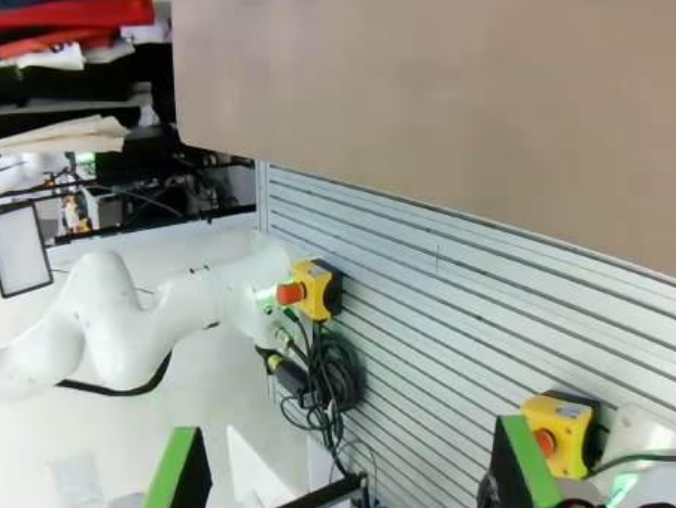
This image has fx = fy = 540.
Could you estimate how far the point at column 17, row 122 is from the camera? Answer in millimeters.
1749
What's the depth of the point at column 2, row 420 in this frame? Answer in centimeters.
137.4
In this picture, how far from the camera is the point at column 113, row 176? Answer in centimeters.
284.0
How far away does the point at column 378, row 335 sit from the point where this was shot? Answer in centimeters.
84.8
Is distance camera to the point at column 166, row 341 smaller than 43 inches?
yes
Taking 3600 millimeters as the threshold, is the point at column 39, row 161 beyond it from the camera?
no
